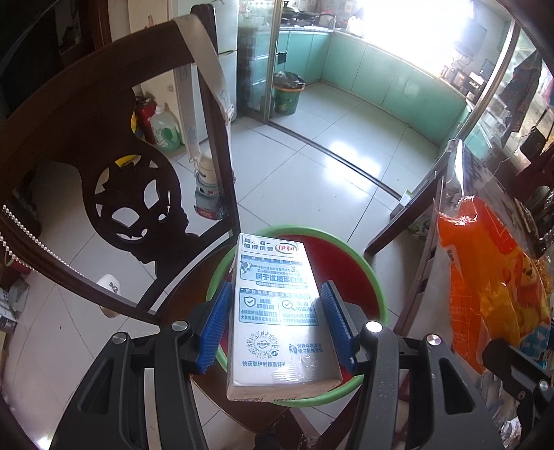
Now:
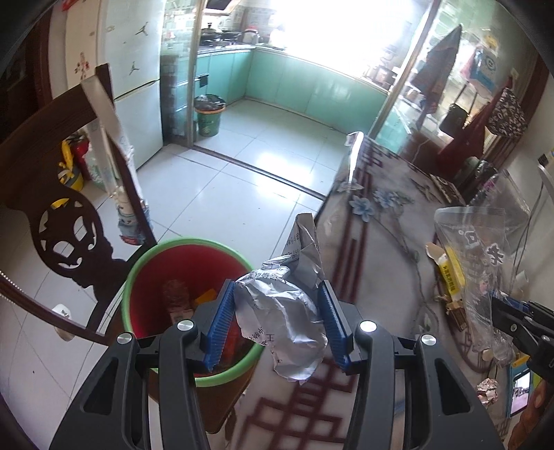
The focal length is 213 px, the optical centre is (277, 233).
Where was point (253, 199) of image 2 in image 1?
[330, 186]
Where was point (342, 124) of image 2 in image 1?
[418, 123]
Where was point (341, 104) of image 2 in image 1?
[418, 103]
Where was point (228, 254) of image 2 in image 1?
[346, 253]
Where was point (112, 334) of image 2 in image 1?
[169, 316]
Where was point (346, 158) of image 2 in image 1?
[449, 166]
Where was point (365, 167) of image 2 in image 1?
[471, 180]
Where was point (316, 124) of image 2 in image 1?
[392, 118]
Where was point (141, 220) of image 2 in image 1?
[227, 192]
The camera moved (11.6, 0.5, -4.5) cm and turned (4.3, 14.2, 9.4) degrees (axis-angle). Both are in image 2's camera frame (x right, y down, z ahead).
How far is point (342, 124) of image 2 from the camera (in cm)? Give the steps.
Match in image 1: (418, 123)
Lens distortion: too large to triangulate
Estimated depth: about 228.3 cm
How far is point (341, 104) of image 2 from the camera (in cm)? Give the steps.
Match in image 1: (418, 103)
Lens distortion: too large to triangulate
Estimated depth: about 209.2 cm
